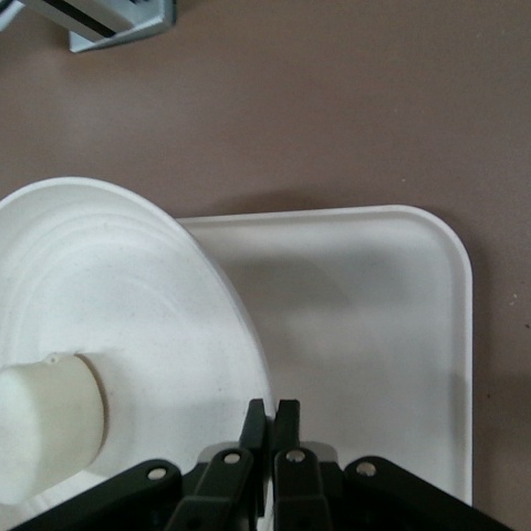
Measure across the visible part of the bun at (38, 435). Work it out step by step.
Physical span ≈ 6.0 cm
Edge pixels: (22, 364), (51, 487)
Span in the image = √((51 − 22)² + (487 − 364)²) = 126 px
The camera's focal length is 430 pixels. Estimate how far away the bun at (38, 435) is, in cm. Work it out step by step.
Distance from the camera = focal length × physical span ÷ span in the image = 430 × 6.0 ÷ 126 = 20.5 cm
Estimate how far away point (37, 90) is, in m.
0.31
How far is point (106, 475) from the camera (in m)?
0.23
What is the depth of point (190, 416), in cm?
20.9
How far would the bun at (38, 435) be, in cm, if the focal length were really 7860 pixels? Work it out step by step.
Distance from the camera = focal length × physical span ÷ span in the image = 7860 × 6.0 ÷ 126 = 374.3 cm
